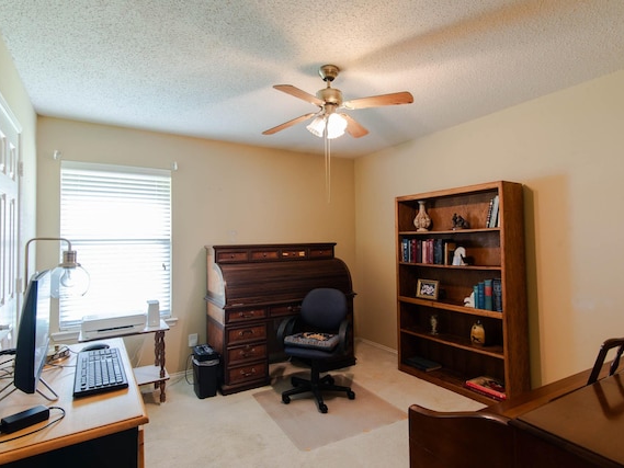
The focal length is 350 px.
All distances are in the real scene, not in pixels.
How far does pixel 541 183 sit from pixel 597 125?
21.0 inches

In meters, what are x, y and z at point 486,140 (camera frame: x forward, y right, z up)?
(3.23, 1.62, 0.87)

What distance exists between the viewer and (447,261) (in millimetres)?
3319

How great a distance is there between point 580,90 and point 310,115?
6.70ft

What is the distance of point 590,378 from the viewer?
4.07ft

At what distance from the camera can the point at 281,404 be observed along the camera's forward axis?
290 centimetres

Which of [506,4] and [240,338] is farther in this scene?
[240,338]

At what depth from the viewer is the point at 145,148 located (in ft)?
11.3

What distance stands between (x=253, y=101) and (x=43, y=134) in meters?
1.92

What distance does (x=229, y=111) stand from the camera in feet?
9.76

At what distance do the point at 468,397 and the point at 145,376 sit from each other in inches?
110

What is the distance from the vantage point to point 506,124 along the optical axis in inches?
121

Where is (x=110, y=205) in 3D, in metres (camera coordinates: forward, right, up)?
(3.28, -1.92, 0.27)

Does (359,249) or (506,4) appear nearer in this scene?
(506,4)

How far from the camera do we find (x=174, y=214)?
11.7 feet

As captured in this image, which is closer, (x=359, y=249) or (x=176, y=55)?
(x=176, y=55)

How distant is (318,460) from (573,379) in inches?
58.5

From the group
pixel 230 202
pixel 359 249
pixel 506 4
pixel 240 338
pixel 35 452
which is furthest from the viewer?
pixel 359 249

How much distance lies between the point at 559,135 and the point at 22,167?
13.0 ft

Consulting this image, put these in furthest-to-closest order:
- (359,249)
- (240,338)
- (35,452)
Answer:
(359,249) → (240,338) → (35,452)

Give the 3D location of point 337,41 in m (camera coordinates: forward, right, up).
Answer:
(1.94, 0.14, 1.08)

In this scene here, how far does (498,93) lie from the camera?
2730 millimetres

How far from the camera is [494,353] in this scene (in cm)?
282
